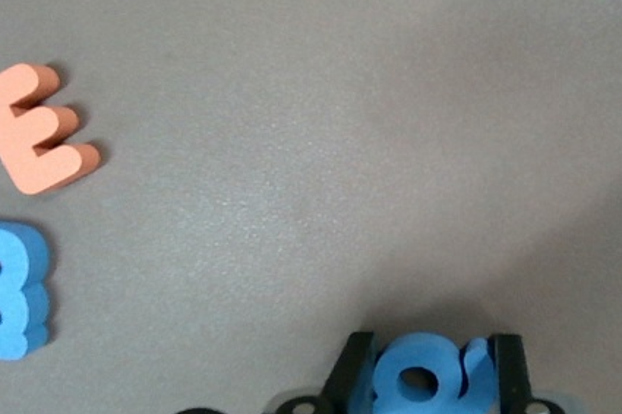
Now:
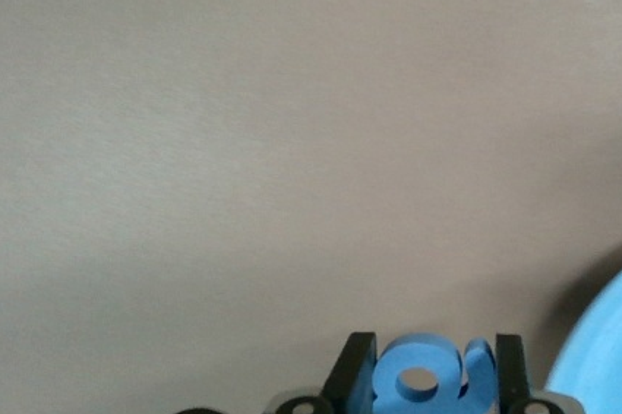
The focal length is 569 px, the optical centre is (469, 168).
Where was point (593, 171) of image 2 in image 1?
out of view
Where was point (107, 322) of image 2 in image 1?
out of view
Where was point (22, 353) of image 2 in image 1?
[606, 299]
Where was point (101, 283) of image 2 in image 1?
out of view
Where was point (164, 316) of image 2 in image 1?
out of view
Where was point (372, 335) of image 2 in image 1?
on the gripper
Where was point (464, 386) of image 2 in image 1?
moved
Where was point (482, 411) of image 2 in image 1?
moved
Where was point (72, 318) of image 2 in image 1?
out of view
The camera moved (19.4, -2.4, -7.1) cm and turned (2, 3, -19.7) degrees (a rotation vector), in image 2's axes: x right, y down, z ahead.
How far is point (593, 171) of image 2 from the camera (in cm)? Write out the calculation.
In image 1: out of view, so can't triangulate
Depth ≈ 22.4 cm
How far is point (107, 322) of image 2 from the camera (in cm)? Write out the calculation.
In image 1: out of view, so can't triangulate
Depth ≈ 22.6 cm
